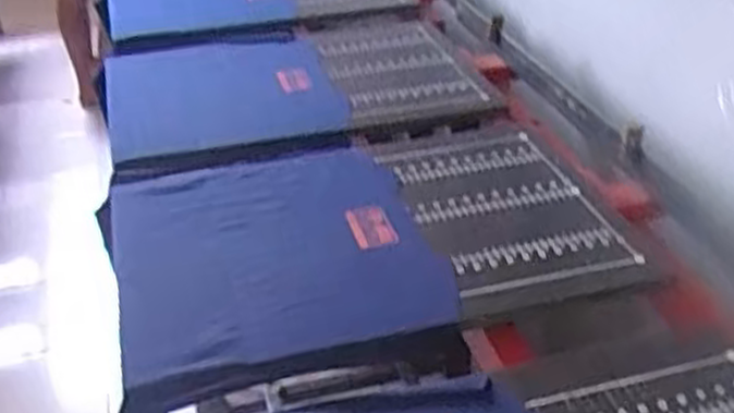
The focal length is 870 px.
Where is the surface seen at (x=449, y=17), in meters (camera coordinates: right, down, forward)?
(0.163, -0.373, 1.711)

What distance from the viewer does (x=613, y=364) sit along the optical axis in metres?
0.819

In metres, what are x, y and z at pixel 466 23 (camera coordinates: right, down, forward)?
(0.197, -0.361, 1.705)

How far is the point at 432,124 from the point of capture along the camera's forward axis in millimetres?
1309

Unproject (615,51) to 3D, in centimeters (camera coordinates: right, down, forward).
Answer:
(37.4, -23.2, 129.3)

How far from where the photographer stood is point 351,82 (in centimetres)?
142.5

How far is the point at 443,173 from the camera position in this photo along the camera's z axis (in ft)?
3.741

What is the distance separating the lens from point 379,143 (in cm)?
125.9

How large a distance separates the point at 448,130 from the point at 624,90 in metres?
0.271

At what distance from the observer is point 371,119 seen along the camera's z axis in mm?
1325

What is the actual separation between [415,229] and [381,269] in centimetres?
8.8

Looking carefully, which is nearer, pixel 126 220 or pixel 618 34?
pixel 126 220

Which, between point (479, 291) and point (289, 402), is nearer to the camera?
point (289, 402)

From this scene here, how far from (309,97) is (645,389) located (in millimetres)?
782

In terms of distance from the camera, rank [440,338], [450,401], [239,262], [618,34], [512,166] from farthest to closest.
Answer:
[618,34] > [512,166] > [239,262] > [440,338] > [450,401]

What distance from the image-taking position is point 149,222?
41.93 inches

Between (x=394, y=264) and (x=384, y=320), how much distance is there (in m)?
0.104

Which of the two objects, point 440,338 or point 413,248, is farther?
point 413,248

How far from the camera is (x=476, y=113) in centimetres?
130.4

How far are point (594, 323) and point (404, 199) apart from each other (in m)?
0.309

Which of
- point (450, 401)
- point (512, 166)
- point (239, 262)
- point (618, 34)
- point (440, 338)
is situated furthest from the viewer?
point (618, 34)

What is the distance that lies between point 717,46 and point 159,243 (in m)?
0.729

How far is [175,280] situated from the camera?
0.981 metres
